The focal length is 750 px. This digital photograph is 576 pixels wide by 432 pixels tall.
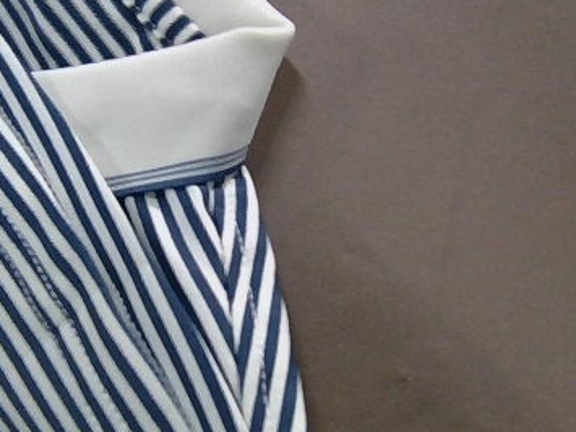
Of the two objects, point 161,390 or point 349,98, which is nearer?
point 161,390

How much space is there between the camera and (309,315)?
209 mm

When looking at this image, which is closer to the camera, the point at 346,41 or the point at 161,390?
the point at 161,390

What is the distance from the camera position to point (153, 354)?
202 millimetres

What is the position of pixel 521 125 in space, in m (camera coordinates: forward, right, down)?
(0.214, 0.064, -0.025)

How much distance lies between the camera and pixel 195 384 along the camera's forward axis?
19.8 centimetres

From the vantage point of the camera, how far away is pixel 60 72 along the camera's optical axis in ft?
0.71

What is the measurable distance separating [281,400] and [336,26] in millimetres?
108

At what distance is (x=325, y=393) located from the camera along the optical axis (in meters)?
0.20

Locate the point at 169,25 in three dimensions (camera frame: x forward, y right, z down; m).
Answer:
(0.219, -0.034, -0.055)

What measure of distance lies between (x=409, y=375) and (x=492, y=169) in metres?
0.06

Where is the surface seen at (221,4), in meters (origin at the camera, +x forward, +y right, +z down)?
(0.216, -0.019, -0.060)

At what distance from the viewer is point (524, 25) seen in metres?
0.22

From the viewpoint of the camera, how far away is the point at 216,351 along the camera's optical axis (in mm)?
201

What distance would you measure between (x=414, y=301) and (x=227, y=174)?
0.06 metres

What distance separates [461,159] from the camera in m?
0.21

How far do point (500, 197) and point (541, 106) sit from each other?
28mm

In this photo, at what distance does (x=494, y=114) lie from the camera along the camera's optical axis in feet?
0.71

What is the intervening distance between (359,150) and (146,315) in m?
0.08
